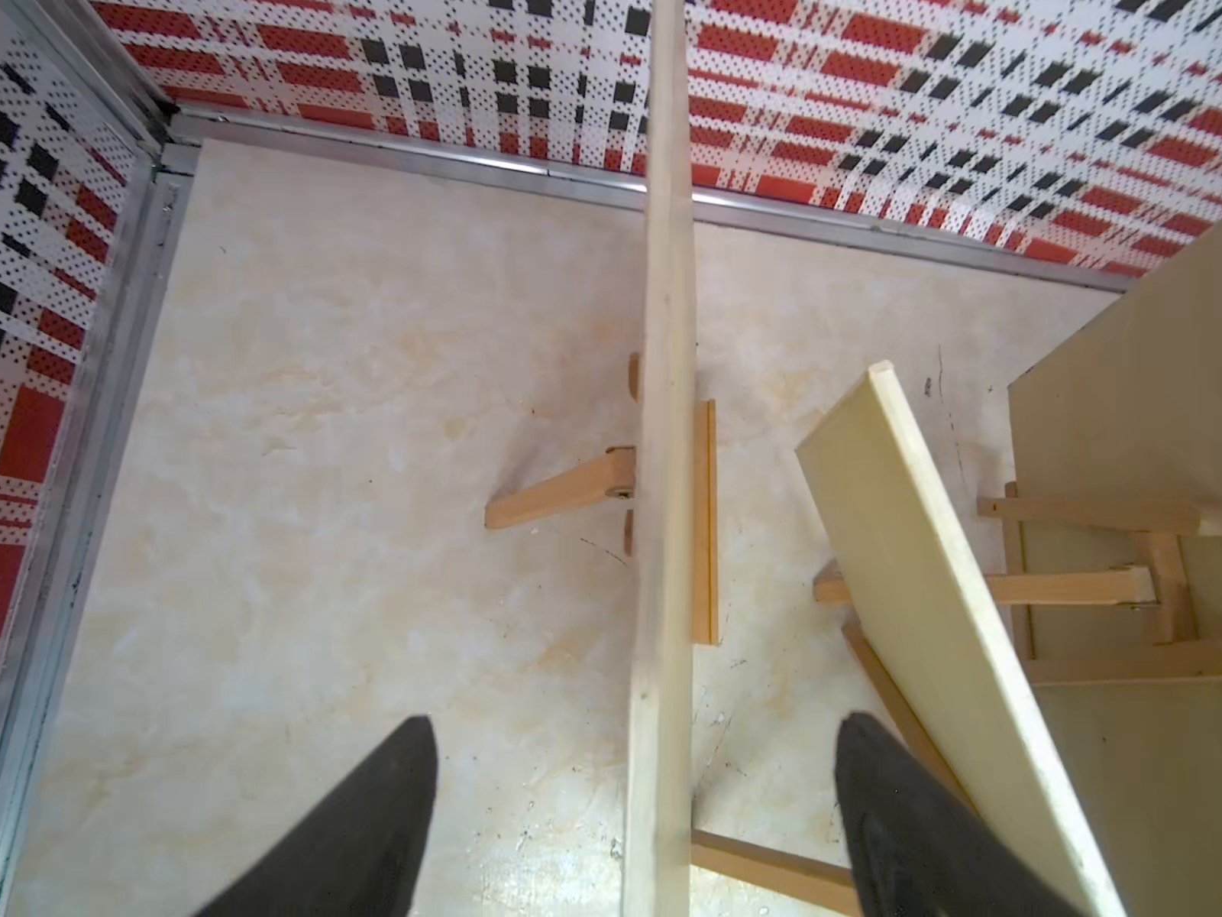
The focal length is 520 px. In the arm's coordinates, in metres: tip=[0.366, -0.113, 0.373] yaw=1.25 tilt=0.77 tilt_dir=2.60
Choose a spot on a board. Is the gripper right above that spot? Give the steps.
Board: at (1200, 396)
Spot straight below the gripper: (548, 641)
Gap right in the picture: about 0.350 m
Gap up in the picture: about 0.130 m
Picture right, in the arm's axes = (cos(yaw), sin(yaw)) = (cos(1.25), sin(1.25)) = (0.315, 0.949)
Picture up, in the arm's axes = (-sin(yaw), cos(yaw)) = (-0.949, 0.315)
Move = gap right * picture right + gap up * picture up = 0.350 * (0.315, 0.949) + 0.130 * (-0.949, 0.315) = (-0.013, 0.373) m
New position = tip + move = (0.366, -0.113) + (-0.013, 0.373) = (0.353, 0.260) m
Length of the move = sqrt((-0.013)^2 + 0.373^2) = 0.373 m
Lined up (within 0.02 m)? 0.373 >= 0.02, so no
